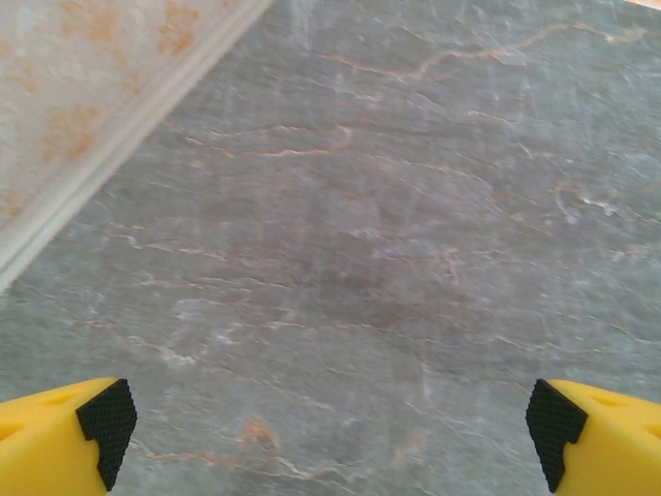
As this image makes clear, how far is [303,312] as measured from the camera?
0.228 m

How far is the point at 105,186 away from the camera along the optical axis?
0.269 m

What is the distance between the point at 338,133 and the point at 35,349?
0.226 m

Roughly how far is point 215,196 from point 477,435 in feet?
0.668

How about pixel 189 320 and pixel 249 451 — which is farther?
pixel 189 320

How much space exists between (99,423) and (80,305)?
0.180 metres

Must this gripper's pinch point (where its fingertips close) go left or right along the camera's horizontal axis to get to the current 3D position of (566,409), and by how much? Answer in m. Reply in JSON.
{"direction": "right", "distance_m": 0.047}

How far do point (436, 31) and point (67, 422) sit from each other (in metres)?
0.359

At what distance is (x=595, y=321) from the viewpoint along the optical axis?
223mm

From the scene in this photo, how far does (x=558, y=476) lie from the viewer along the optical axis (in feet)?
0.275

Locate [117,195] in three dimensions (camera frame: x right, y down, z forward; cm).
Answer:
(-13.7, -3.5, 26.5)

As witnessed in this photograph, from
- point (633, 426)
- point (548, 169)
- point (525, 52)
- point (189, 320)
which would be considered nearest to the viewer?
point (633, 426)

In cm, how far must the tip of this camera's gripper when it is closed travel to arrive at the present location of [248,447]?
12.9

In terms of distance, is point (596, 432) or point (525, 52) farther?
point (525, 52)

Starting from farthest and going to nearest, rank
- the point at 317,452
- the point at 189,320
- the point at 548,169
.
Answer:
the point at 548,169 → the point at 189,320 → the point at 317,452

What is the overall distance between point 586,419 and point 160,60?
40.9 cm

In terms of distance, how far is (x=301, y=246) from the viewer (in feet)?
0.809

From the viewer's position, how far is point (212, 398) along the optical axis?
0.209 metres

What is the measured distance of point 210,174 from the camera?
271 mm

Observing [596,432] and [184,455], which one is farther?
[184,455]

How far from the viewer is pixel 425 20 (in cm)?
33.6

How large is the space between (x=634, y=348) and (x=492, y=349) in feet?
0.251

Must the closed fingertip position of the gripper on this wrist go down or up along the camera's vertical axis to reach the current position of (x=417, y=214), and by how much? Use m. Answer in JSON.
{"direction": "up", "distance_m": 0.056}

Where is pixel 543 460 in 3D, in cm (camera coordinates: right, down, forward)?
(4.8, 4.7, 8.9)

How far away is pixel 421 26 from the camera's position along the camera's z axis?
0.333m

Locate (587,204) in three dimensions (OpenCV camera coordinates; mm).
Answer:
(166, -29, 256)

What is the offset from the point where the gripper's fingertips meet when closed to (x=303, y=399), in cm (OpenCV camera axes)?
(-1.3, 4.2, 11.5)
